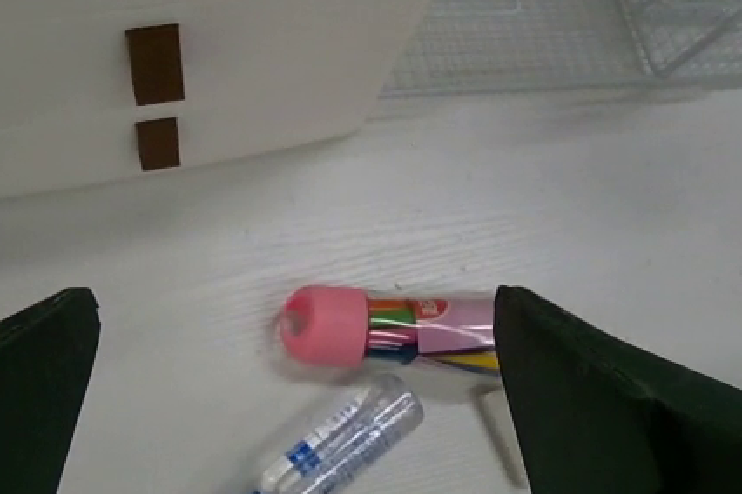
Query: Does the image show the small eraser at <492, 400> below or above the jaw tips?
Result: Below
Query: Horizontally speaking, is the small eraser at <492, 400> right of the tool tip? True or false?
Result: True
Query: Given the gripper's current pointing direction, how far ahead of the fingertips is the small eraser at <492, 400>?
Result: ~8.2 cm
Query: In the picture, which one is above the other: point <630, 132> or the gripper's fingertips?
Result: Point <630, 132>
